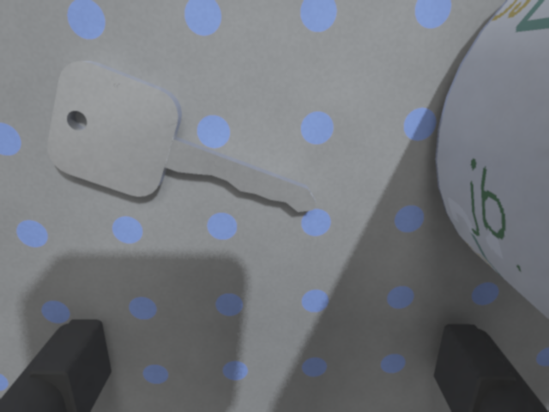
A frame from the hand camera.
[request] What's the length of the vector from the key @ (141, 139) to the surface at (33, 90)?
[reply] about 2.4 centimetres
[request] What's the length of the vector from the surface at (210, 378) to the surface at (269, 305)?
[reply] about 3.0 centimetres
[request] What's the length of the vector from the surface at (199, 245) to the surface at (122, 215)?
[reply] about 1.9 centimetres
